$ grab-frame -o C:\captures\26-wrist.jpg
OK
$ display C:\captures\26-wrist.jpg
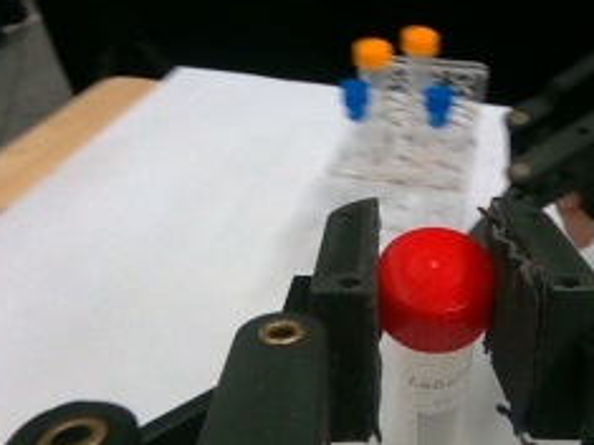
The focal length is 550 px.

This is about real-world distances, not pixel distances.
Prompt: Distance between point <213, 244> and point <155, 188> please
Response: 8.9 cm

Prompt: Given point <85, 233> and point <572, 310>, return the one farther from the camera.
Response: point <85, 233>

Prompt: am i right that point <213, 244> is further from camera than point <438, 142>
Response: yes

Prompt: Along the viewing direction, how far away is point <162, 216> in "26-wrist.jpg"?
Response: 42.6 cm

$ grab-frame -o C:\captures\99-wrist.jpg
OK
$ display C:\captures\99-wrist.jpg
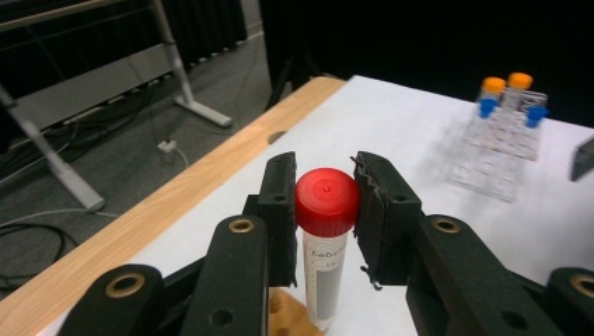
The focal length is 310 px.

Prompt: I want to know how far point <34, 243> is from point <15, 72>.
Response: 82.0 cm

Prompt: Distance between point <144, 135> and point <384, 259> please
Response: 183.9 cm

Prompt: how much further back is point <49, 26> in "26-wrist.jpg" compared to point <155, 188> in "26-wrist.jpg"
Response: 96.1 cm

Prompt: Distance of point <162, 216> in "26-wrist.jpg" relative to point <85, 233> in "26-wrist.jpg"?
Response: 5.5 cm

